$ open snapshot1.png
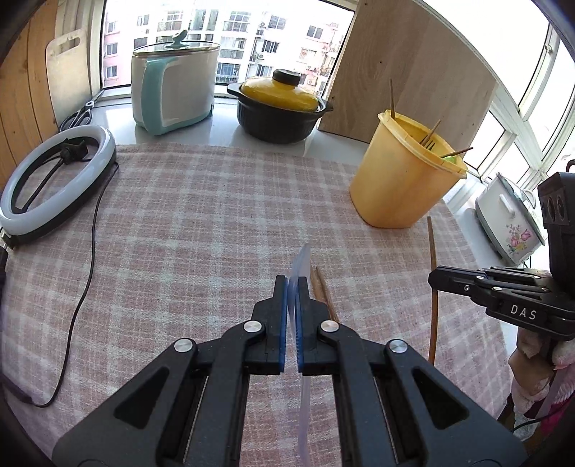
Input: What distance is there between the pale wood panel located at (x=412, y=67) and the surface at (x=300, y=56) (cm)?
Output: 28
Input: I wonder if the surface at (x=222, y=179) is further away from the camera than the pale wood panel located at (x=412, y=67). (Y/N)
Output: N
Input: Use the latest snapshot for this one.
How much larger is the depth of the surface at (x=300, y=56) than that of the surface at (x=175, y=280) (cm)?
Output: 25
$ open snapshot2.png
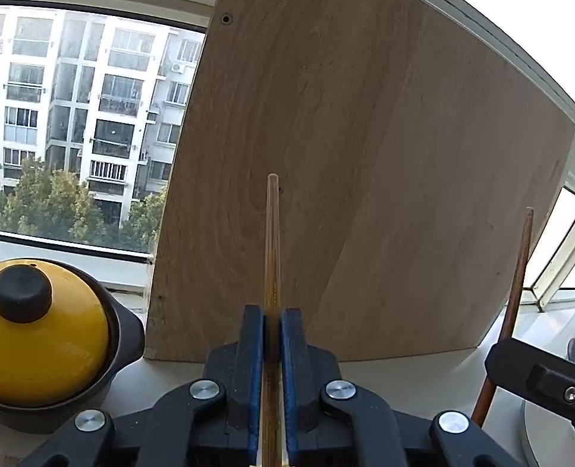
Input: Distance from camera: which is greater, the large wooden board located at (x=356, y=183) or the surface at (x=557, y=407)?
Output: large wooden board located at (x=356, y=183)
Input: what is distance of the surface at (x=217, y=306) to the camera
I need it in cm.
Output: 35
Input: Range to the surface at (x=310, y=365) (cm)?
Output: 9
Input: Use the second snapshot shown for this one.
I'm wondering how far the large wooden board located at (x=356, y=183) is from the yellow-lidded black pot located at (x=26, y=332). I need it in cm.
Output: 30
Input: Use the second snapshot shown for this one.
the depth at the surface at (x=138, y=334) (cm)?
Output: 28
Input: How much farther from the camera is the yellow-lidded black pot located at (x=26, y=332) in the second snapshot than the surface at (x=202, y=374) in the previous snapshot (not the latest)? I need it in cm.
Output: 15
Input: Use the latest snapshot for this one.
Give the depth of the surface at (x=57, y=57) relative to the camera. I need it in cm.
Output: 29
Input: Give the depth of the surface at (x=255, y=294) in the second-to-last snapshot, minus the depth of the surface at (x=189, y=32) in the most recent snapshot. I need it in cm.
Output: -10
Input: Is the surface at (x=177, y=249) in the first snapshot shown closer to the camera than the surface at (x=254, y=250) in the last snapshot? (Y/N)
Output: Y
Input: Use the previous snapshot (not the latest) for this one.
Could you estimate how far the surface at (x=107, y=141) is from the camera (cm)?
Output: 23
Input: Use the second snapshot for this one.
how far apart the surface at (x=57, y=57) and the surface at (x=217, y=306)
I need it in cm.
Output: 30
